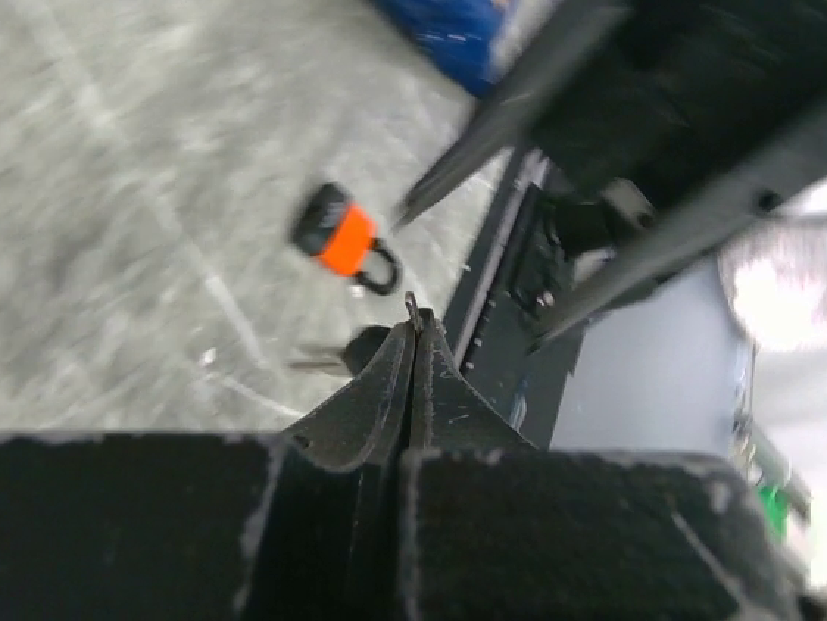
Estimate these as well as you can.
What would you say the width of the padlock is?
The padlock is roughly 4.1 cm across.
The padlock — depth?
The padlock lies at roughly 34.5 cm from the camera.
